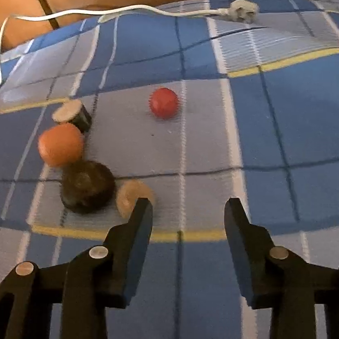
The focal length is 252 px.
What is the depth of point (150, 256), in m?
0.149
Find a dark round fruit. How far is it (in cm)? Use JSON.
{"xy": [87, 186], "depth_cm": 16.7}
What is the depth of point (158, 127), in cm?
21.8
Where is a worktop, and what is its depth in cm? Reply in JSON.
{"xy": [315, 138], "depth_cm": 18.2}
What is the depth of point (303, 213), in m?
0.148
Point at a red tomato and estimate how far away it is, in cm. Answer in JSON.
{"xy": [164, 103], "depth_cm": 21.1}
